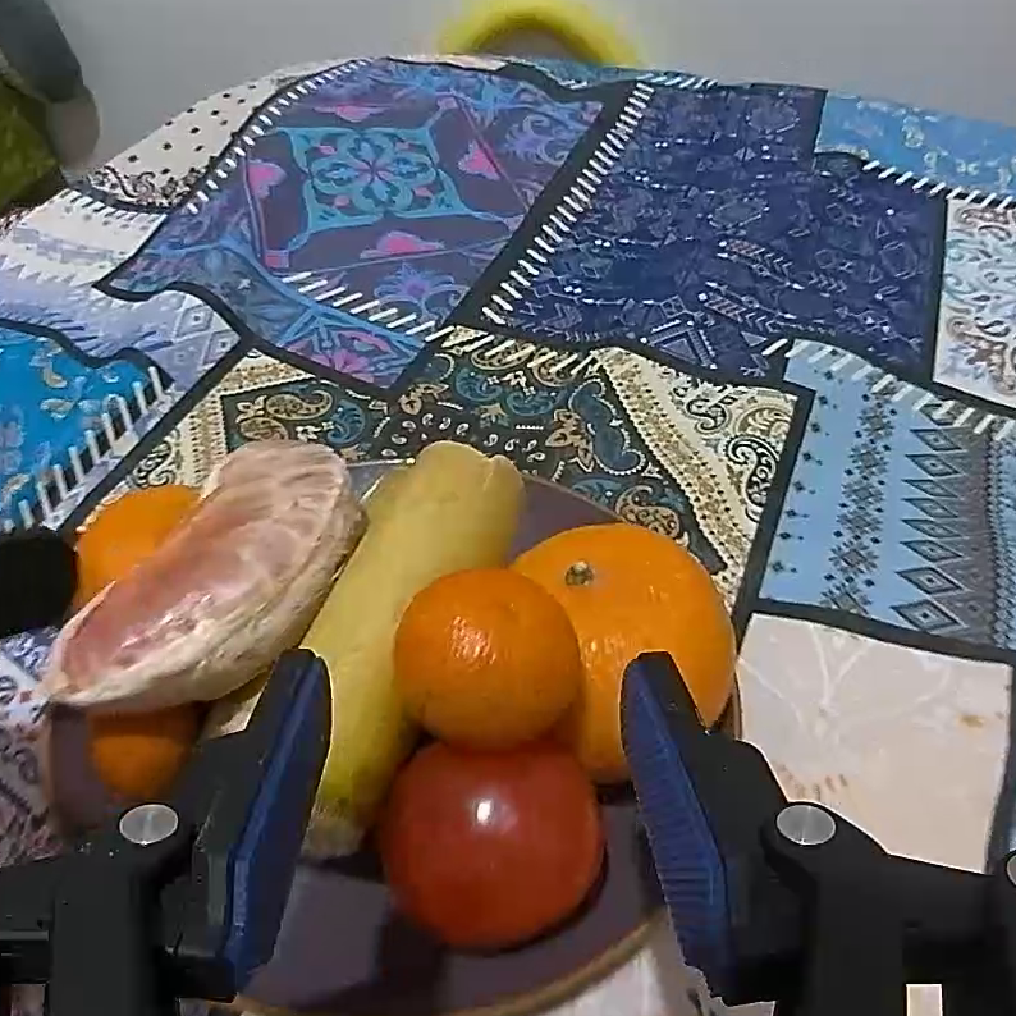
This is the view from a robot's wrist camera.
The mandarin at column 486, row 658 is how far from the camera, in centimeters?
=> 14.6 centimeters.
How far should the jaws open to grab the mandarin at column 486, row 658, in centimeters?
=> 3.7 centimeters.
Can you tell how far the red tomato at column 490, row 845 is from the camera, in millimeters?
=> 142 millimeters.
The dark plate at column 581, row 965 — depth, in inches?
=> 5.7 inches.
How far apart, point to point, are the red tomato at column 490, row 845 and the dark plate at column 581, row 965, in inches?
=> 1.5 inches.
